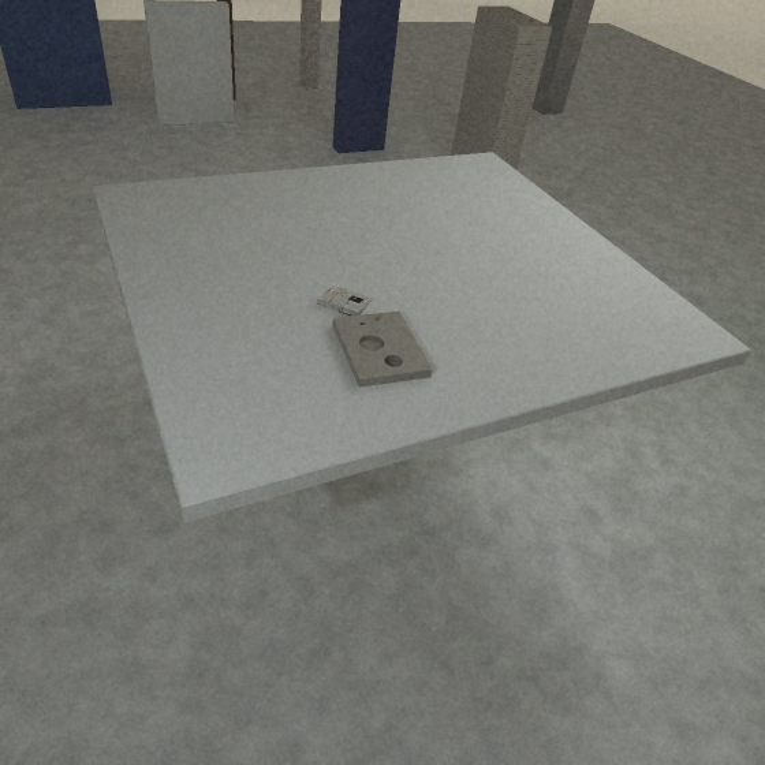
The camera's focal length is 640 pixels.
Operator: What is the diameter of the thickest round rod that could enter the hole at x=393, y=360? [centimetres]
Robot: 2.5
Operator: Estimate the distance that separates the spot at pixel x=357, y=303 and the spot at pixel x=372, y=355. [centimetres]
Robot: 13.3
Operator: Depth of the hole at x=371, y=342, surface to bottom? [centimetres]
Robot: 1.0
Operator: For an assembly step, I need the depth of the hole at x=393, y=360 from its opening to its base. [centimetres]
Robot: 1.3
